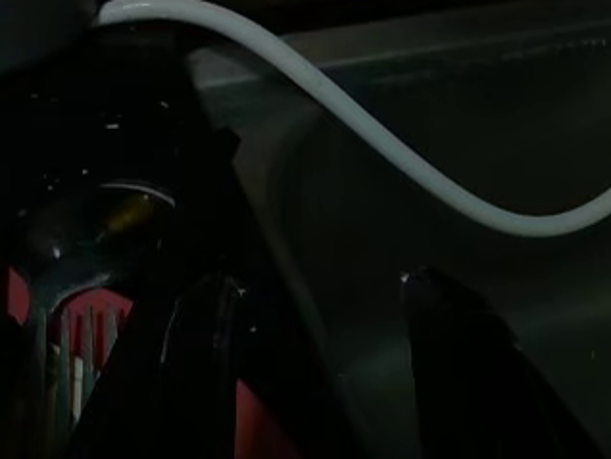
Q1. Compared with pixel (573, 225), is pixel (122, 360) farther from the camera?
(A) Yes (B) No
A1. B

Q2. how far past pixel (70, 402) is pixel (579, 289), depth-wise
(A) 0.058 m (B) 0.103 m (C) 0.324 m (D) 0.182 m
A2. C

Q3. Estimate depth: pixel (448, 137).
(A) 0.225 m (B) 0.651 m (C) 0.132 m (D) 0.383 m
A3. D

